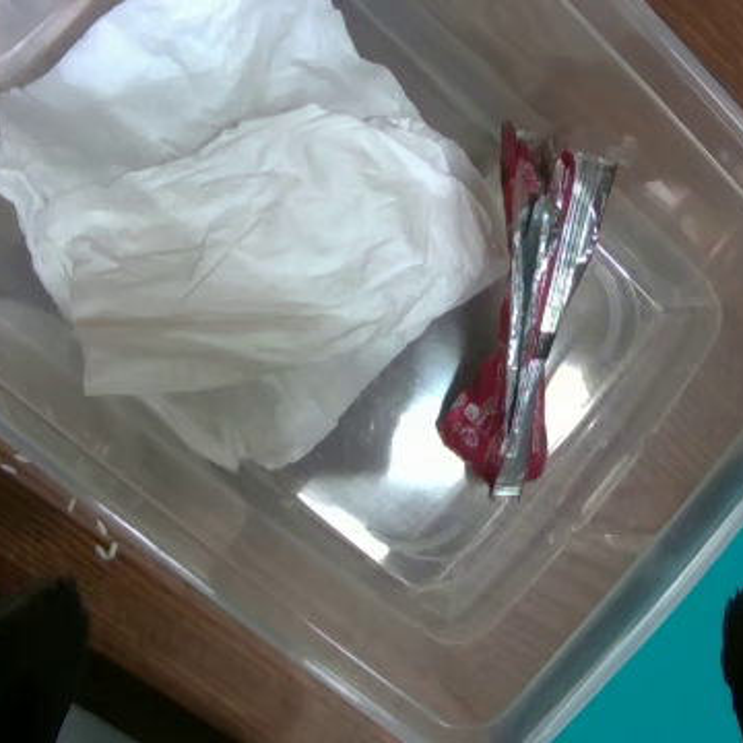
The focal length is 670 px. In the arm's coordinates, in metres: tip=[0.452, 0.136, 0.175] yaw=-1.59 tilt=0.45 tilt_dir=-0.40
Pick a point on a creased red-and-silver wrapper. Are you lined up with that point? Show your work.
Creased red-and-silver wrapper: pixel (556, 178)
Going straight down, the gripper lands at: (333, 441)
Error right in the image: about 0.060 m
Error up in the image: about 0.088 m
Image right, in the arm's axes = (cos(yaw), sin(yaw)) = (cos(-1.59), sin(-1.59)) = (-0.019, -1.000)
Image up, in the arm's axes = (-sin(yaw), cos(yaw)) = (1.000, -0.019)
Move = error right * image right + error up * image up = 0.060 * (-0.019, -1.000) + 0.088 * (1.000, -0.019) = (0.087, -0.062) m
New position = tip + move = (0.452, 0.136) + (0.087, -0.062) = (0.539, 0.074) m
Length of the move = sqrt(0.087^2 + (-0.062)^2) = 0.107 m
Lined up (within 0.02 m)? 0.107 >= 0.02, so no
